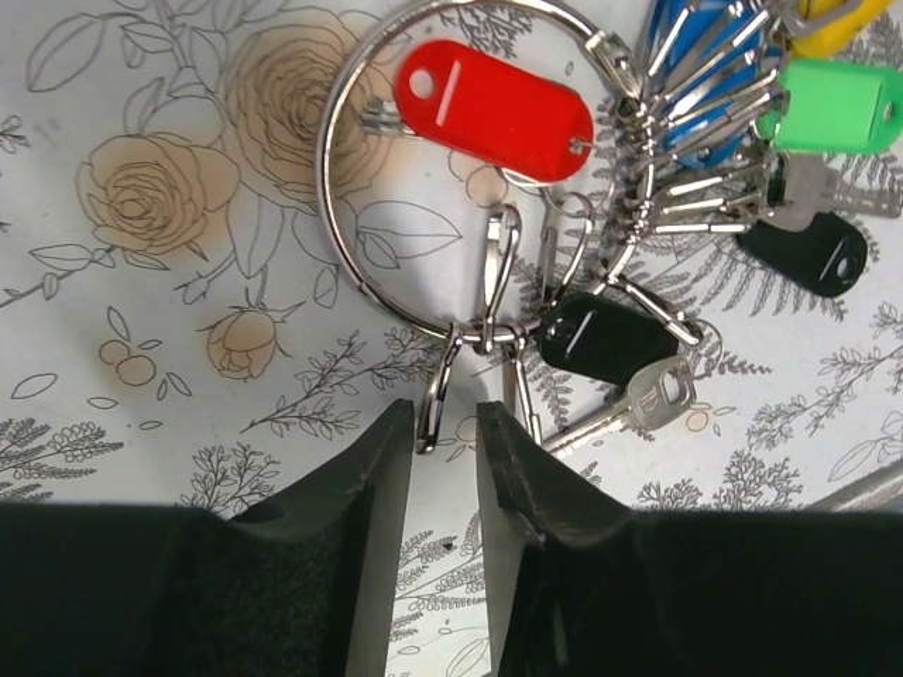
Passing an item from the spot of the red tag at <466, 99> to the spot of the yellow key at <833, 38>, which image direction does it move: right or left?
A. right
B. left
A.

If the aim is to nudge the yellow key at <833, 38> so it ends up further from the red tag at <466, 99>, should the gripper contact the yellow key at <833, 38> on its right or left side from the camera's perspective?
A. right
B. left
B.

